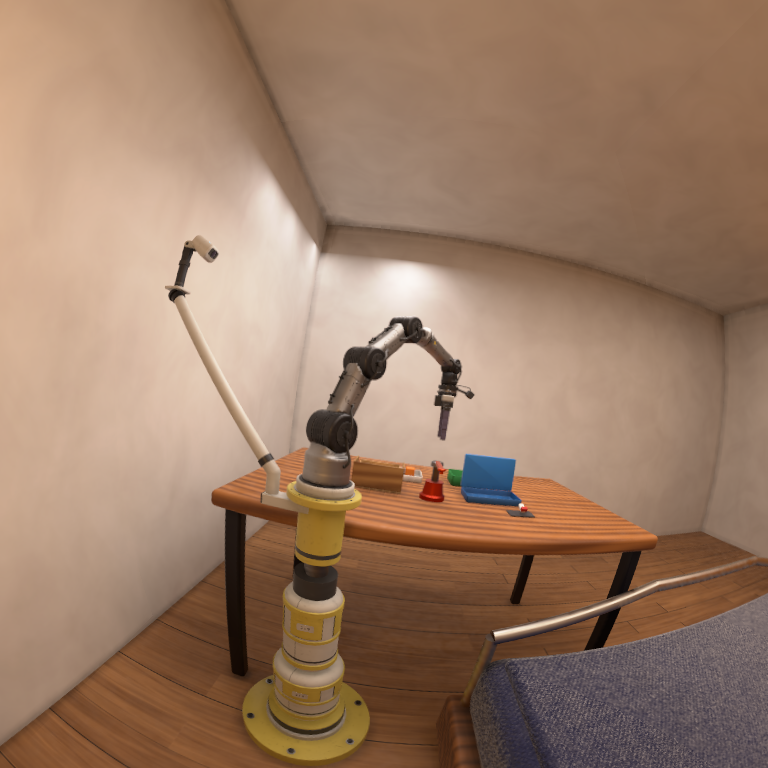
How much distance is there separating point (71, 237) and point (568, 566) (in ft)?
10.638

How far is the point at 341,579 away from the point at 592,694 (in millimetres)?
1580

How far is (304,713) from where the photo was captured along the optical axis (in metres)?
0.637

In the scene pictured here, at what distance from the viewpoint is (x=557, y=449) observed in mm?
2713

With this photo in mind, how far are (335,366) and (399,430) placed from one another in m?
0.753

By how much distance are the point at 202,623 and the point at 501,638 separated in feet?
4.078

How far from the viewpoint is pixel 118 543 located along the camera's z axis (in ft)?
2.814

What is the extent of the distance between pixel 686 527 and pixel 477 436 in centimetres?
292.1

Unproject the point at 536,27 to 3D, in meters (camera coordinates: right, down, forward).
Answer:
(0.595, -1.391, 0.710)

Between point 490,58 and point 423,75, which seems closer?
point 490,58

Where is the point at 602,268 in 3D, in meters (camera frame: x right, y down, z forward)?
(2.102, -1.111, 2.702)

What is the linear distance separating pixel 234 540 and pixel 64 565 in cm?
58.3

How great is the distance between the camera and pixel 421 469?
1647mm

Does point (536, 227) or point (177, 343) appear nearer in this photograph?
point (177, 343)

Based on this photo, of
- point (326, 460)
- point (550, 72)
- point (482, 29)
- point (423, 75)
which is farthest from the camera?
point (423, 75)

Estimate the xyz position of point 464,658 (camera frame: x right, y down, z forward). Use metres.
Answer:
(0.357, 1.217, 1.148)

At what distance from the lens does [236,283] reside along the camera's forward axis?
1.568m

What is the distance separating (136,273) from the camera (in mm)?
872

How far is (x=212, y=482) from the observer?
1.567 m

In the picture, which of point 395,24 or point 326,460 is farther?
point 395,24

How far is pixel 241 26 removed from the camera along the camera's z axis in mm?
805

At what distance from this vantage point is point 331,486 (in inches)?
28.32

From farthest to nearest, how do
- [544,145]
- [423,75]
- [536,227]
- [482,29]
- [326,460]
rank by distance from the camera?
[536,227], [544,145], [423,75], [482,29], [326,460]
